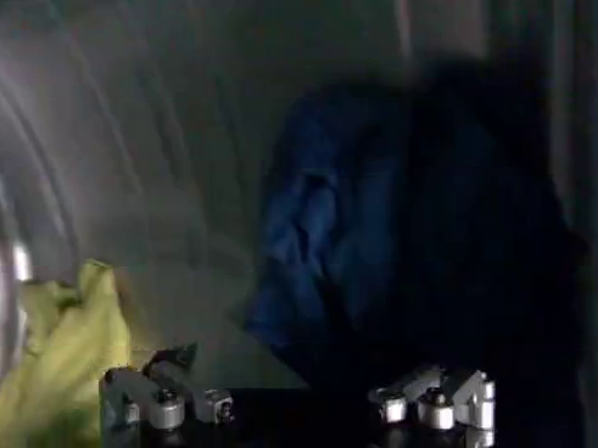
yellow-green garment position in the image: x=70, y=358
est. distance point x=70, y=359 to point x=134, y=223: 10.5 centimeters
viewer distance to point x=129, y=224: 27.4 centimeters
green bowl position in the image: no green bowl visible
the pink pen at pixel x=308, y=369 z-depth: pink pen not visible
